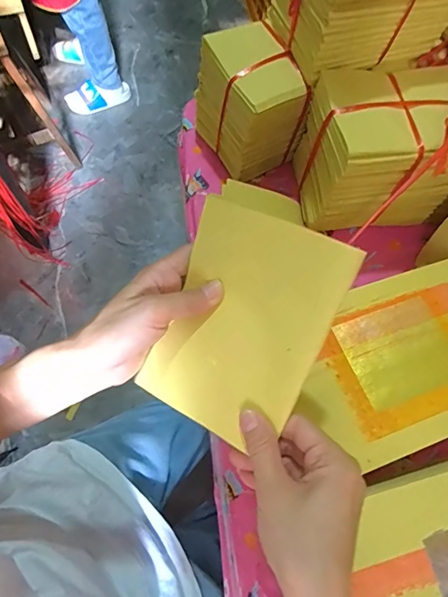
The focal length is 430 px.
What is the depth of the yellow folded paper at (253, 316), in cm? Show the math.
Endpoints: (288, 221), (204, 427)
True span ~ 16.0 cm
Span in the image = sqrt((288 - 204)**2 + (427 - 221)**2) = 222 px
Distance from the camera = focal length * true span / span in the image = 430 * 16.0 / 222 = 31.0 cm
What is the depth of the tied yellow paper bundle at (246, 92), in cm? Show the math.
Endpoints: (250, 22), (250, 180)
True span ~ 20.2 cm
Span in the image = 180 - 22 = 158 px
Distance from the camera = focal length * true span / span in the image = 430 * 20.2 / 158 = 55.0 cm
